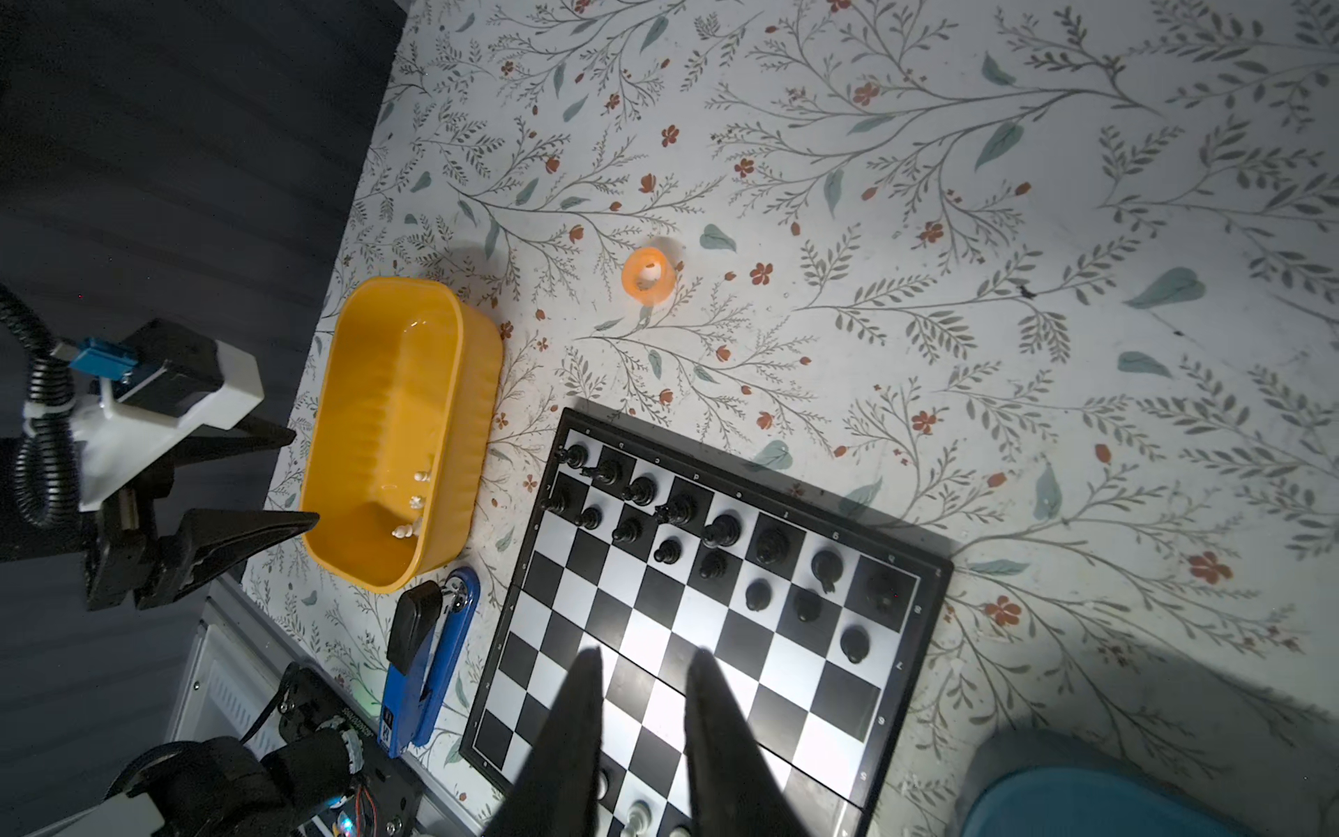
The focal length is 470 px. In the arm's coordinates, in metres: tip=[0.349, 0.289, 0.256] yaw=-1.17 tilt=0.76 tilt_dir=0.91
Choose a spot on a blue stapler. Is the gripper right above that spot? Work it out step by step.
Blue stapler: pixel (415, 684)
Spot straight below the gripper: (792, 555)
Error right in the picture ≈ -0.309 m
Error up in the picture ≈ -0.110 m
Picture right, in the arm's axes = (cos(yaw), sin(yaw)) = (cos(-1.17), sin(-1.17)) = (0.390, -0.921)
Picture up, in the arm's axes = (-sin(yaw), cos(yaw)) = (0.921, 0.390)
Move = error right × picture right + error up × picture up = -0.309 × (0.390, -0.921) + (-0.110) × (0.921, 0.390) = (-0.222, 0.242) m
Goal = tip + move = (0.349, 0.289) + (-0.222, 0.242) = (0.127, 0.531) m
Length of the move = √((-0.222)² + 0.242²) = 0.328 m
Lined up (within 0.02 m)? 0.328 ≥ 0.02, so no
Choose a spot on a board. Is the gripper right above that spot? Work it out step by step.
Board: pixel (593, 594)
Spot straight below the gripper: (792, 555)
Error right in the picture ≈ -0.146 m
Error up in the picture ≈ -0.033 m
Picture right, in the arm's axes = (cos(yaw), sin(yaw)) = (cos(-1.17), sin(-1.17)) = (0.390, -0.921)
Picture up, in the arm's axes = (-sin(yaw), cos(yaw)) = (0.921, 0.390)
Move = error right × picture right + error up × picture up = -0.146 × (0.390, -0.921) + (-0.033) × (0.921, 0.390) = (-0.087, 0.122) m
Goal = tip + move = (0.349, 0.289) + (-0.087, 0.122) = (0.262, 0.411) m
Length of the move = √((-0.087)² + 0.122²) = 0.150 m
Lined up (within 0.02 m)? 0.150 ≥ 0.02, so no
